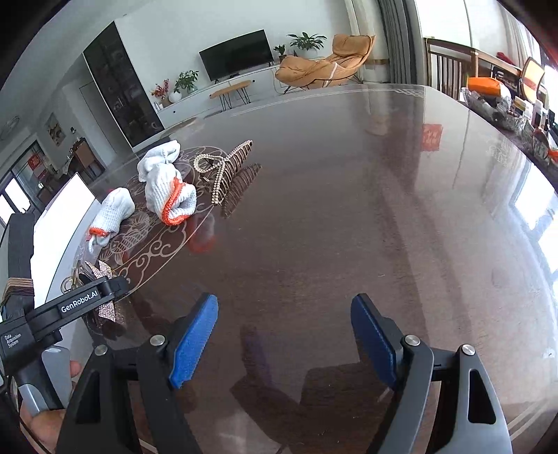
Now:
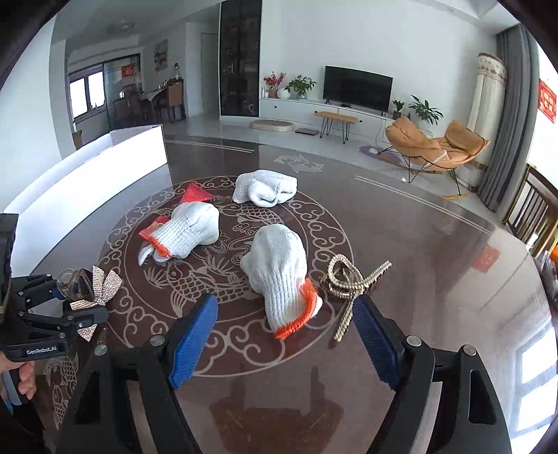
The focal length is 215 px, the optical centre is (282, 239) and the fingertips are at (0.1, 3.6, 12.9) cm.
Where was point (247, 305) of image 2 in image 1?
[158, 226]
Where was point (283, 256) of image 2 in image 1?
[155, 176]
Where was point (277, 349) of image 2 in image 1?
[180, 237]
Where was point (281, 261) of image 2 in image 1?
[155, 179]
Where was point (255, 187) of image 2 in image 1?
[148, 162]
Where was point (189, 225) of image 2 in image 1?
[109, 206]
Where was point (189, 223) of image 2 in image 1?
[109, 204]
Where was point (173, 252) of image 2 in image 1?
[106, 229]
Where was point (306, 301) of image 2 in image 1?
[174, 187]
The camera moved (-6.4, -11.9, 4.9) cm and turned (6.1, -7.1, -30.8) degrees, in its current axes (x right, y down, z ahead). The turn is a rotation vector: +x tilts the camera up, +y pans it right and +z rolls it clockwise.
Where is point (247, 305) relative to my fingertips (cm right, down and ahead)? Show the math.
In image 1: (158, 226)
Lens distortion: too large to triangulate
Depth by eye ≈ 19.5 cm
Right of the camera ≈ -3.4 cm
Down from the camera ≈ 6.2 cm
From the fingertips = (right, down, depth) − fingertips = (-3.4, 6.2, 19.5) − (0.1, 3.6, 12.9) = (-3.5, 2.6, 6.6) cm
If I closed now, would that point be between the fingertips? no
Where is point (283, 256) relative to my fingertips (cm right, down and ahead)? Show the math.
In image 1: (155, 176)
Lens distortion: too large to triangulate
Depth by eye ≈ 17.8 cm
Right of the camera = (x − centre x) × depth ÷ focal length = (283 − 282) × 17.8 ÷ 215 = 0.1 cm
Down from the camera = (y − centre y) × depth ÷ focal length = (256 − 239) × 17.8 ÷ 215 = 1.4 cm
From the fingertips = (right, down, depth) − fingertips = (0.1, 1.4, 17.8) − (0.1, 3.6, 12.9) = (0.0, -2.2, 4.9) cm
If I closed now, would that point be between the fingertips? no
